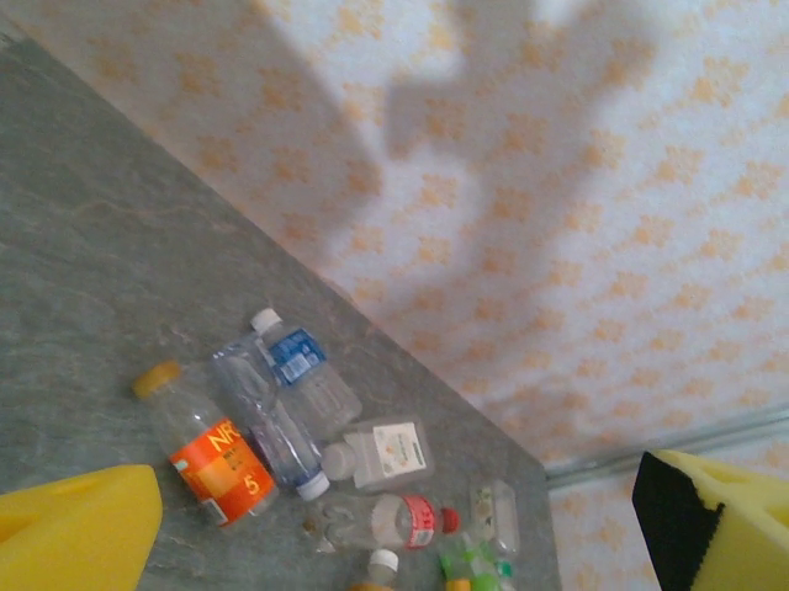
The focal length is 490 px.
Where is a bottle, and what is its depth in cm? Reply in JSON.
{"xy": [201, 440], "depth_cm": 40.8}
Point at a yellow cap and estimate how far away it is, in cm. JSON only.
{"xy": [165, 372], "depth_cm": 42.1}
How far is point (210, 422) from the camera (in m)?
0.423
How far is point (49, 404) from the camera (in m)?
0.380
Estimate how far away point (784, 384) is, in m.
0.795
